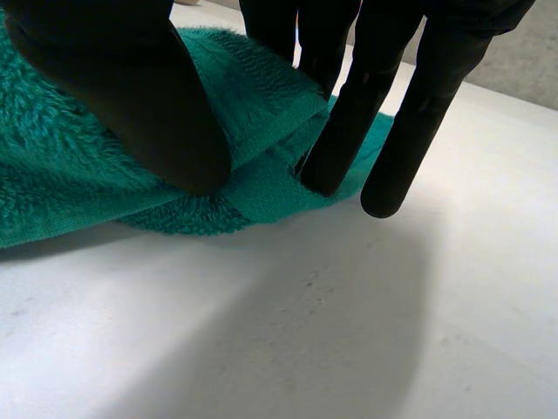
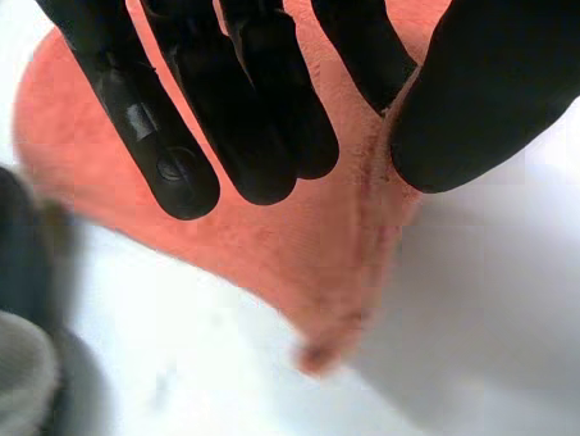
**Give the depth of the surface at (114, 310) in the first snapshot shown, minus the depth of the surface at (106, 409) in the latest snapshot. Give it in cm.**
-18.1 centimetres

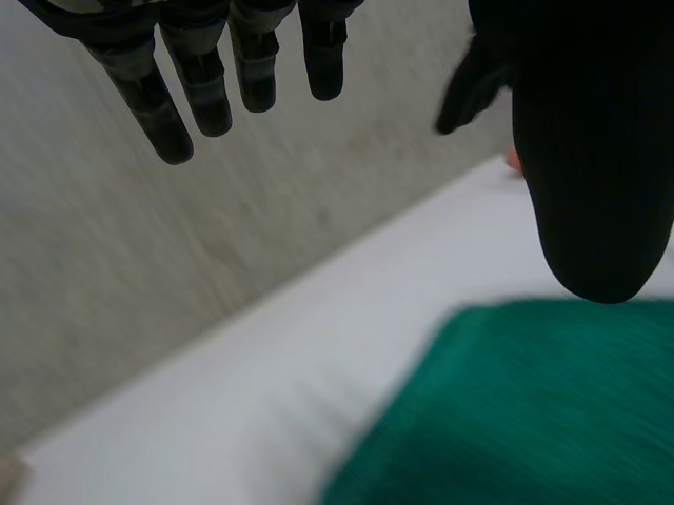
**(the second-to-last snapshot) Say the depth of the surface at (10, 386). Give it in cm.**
25.3 centimetres

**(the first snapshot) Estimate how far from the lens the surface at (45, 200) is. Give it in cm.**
11.2 centimetres

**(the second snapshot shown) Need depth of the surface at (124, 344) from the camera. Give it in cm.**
30.0 centimetres

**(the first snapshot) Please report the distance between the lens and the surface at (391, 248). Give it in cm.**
15.2 centimetres

